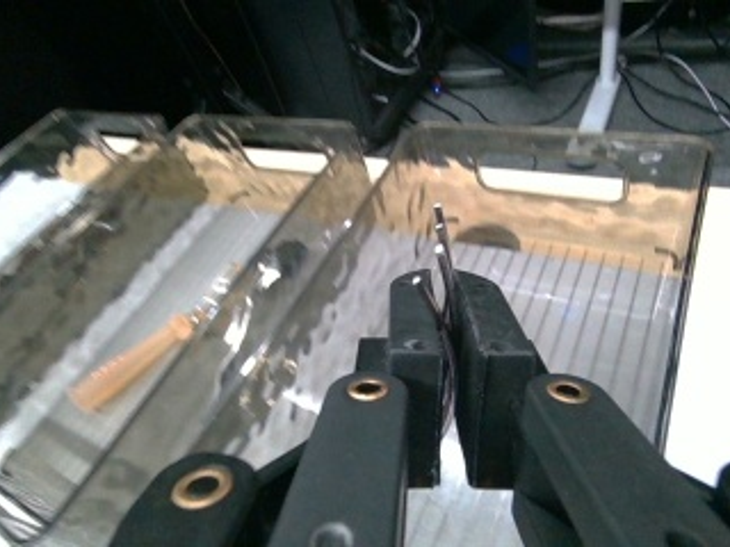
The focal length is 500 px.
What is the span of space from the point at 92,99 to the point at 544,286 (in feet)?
4.278

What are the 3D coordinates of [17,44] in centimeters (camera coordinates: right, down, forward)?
(-73.7, -48.8, 108.5)

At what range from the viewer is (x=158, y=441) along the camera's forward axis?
226 millimetres

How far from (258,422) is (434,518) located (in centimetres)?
8.9

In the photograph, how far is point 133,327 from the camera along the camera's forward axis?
0.364 m

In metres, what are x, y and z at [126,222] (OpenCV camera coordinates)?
(-0.167, -0.036, 0.356)

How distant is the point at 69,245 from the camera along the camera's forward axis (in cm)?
32.7

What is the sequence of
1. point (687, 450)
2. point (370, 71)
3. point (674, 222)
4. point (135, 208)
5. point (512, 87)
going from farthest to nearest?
point (512, 87) → point (370, 71) → point (135, 208) → point (674, 222) → point (687, 450)

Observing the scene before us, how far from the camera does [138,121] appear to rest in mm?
416

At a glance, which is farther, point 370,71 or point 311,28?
point 370,71

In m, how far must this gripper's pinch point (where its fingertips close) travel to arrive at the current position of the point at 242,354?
0.172

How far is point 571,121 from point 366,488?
1.531 meters

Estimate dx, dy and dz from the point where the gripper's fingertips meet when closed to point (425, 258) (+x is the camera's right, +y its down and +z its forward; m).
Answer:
(0.026, -0.017, 0.220)

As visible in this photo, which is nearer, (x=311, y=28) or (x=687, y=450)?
(x=687, y=450)

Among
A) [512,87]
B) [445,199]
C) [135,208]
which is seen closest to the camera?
[445,199]

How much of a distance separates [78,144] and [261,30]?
1.001 meters

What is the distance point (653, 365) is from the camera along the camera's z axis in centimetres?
23.3

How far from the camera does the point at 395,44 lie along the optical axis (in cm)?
155.2

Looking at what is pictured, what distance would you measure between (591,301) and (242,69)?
141.9 centimetres

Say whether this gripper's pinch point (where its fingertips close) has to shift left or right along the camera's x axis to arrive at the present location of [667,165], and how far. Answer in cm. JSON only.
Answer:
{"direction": "right", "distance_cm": 13.3}

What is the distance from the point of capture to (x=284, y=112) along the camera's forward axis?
5.047 feet

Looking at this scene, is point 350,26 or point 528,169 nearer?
point 528,169

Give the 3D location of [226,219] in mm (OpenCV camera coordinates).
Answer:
(-112, -44, 412)

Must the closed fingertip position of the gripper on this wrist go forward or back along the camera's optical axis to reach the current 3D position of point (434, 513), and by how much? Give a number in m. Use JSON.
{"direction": "forward", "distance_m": 0.108}

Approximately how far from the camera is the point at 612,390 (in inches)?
9.13

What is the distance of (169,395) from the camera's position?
0.225 meters

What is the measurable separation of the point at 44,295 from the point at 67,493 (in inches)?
4.72
